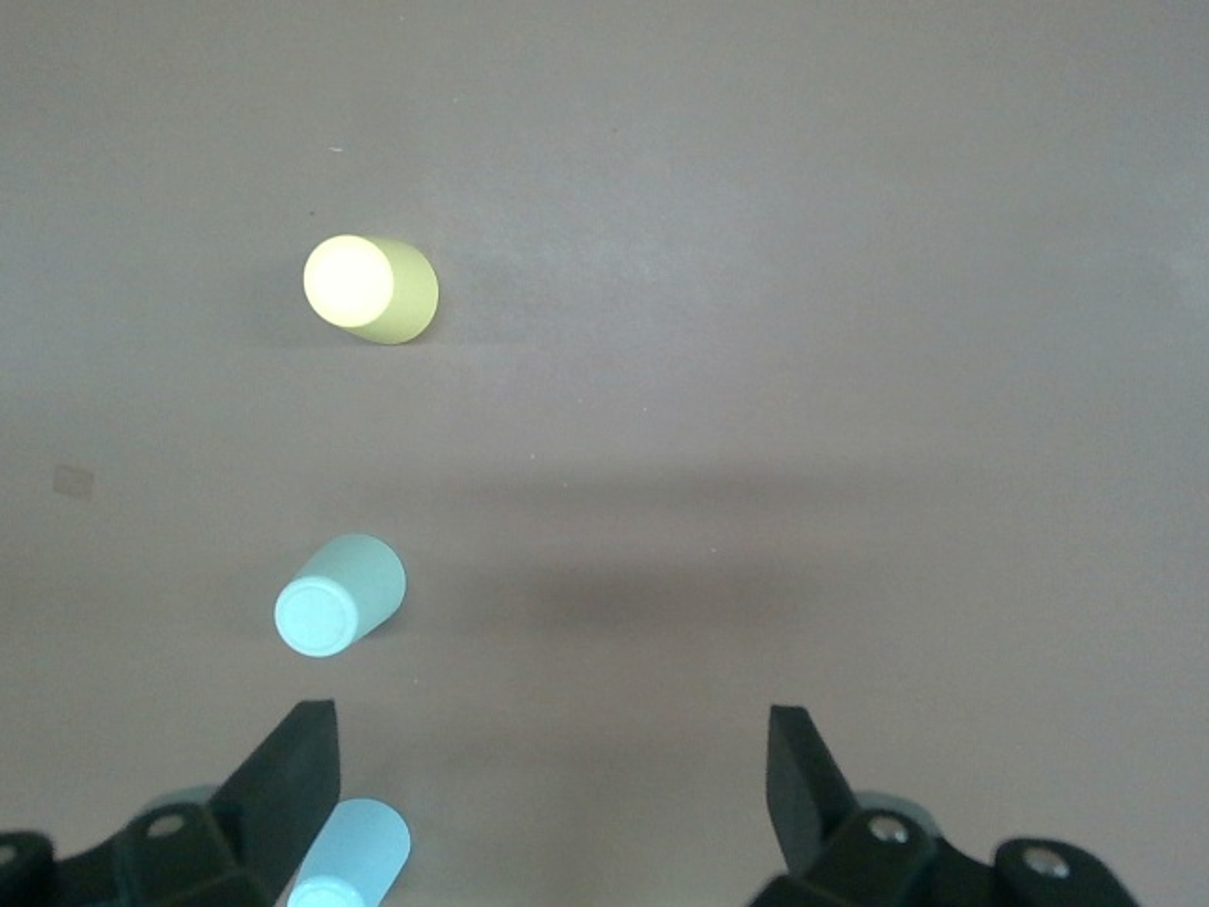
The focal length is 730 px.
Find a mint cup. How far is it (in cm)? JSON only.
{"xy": [346, 590], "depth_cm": 48.5}
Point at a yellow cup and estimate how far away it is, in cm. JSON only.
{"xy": [371, 284], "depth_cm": 45.2}
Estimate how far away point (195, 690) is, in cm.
57.8
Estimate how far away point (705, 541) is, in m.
0.559
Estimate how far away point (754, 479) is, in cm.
55.2
